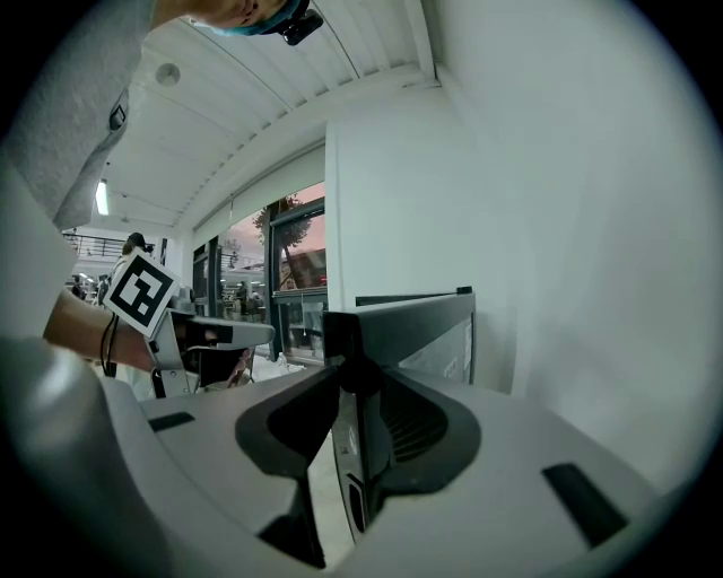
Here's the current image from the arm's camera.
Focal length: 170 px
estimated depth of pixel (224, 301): 2201 mm
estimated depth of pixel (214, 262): 2320 mm
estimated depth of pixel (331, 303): 1047 mm
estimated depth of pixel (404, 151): 868 mm
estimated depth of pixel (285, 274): 1616 mm
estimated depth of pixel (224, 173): 1672 mm
